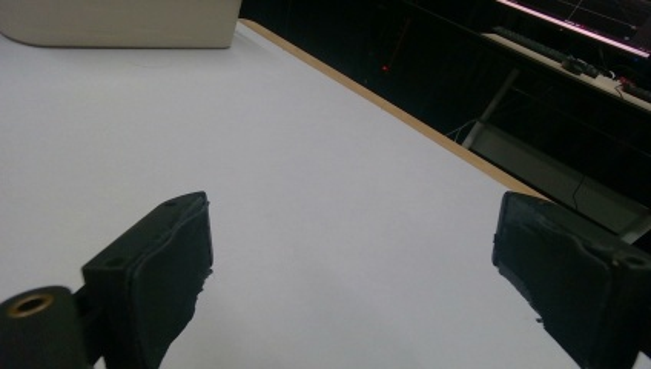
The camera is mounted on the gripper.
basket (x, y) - 123,25
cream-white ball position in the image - not found
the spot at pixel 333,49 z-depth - 1.60 m
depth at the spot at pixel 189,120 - 0.30 m
